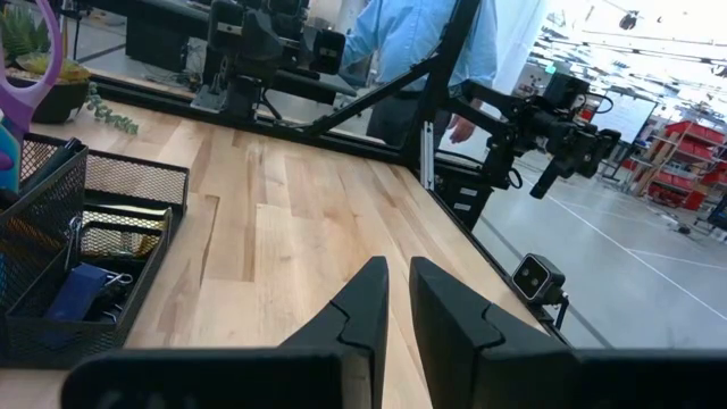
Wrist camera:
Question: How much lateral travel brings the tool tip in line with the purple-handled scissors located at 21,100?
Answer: Maybe 221 millimeters left.

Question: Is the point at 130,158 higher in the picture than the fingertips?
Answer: Yes.

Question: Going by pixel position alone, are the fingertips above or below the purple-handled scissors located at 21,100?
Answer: In the image, the fingertips are below the purple-handled scissors located at 21,100.

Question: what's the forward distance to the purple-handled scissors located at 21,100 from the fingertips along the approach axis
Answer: Roughly 133 millimeters.

